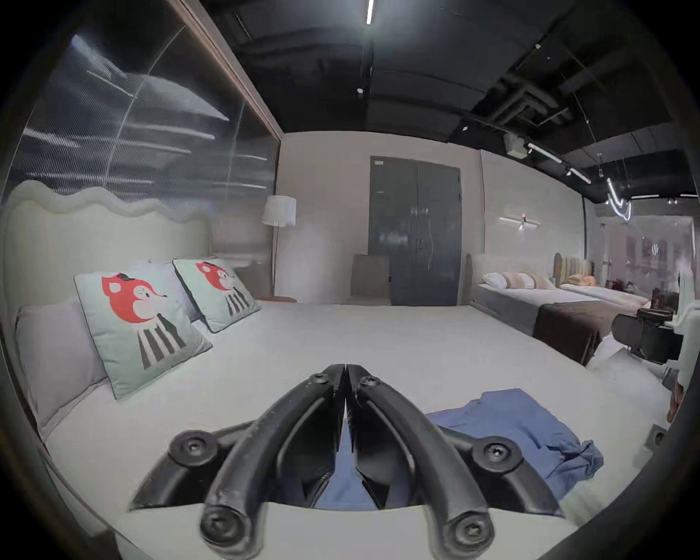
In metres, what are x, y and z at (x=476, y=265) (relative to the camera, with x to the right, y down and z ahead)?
(1.859, -0.211, 2.696)

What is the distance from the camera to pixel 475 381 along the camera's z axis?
48.4 cm

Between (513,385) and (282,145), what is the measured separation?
3612 millimetres

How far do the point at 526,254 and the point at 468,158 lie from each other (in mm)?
1982

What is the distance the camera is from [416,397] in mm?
448

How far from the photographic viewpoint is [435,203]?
2806 millimetres

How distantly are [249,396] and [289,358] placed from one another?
8.68 inches

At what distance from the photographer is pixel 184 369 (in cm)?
45.7

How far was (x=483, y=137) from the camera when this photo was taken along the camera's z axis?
2645mm

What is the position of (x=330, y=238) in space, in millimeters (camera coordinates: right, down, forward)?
(-284, -568, 2829)

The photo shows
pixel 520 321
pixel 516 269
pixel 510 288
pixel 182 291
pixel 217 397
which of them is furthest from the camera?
pixel 516 269

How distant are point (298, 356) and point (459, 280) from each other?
2.98m

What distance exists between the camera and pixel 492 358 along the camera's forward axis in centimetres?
60.6

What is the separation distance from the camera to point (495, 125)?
1.87m

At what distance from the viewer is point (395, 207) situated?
281.1 cm

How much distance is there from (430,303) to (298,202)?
2453 millimetres

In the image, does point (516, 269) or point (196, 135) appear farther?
point (516, 269)

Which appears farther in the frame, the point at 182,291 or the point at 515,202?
the point at 515,202

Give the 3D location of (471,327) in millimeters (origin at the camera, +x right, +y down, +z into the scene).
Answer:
(632, 249, 945)

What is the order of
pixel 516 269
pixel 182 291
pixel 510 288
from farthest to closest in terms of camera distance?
pixel 516 269 → pixel 510 288 → pixel 182 291

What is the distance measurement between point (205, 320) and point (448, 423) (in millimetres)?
958

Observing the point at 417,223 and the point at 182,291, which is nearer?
the point at 182,291

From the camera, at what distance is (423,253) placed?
2.90 metres
